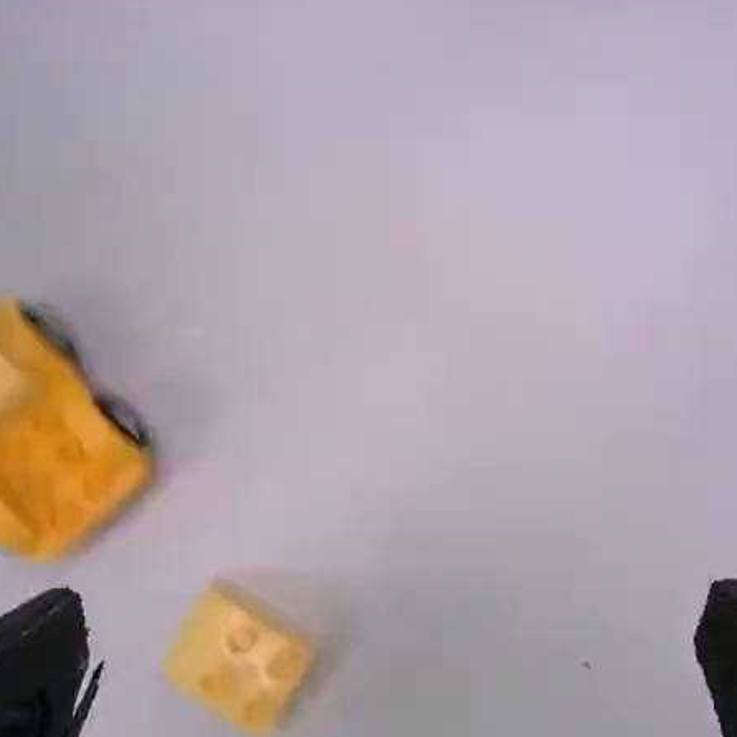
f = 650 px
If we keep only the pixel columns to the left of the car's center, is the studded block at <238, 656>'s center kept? no
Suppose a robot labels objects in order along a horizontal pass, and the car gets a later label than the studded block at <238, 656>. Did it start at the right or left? right
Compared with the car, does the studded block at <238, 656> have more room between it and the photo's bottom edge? no
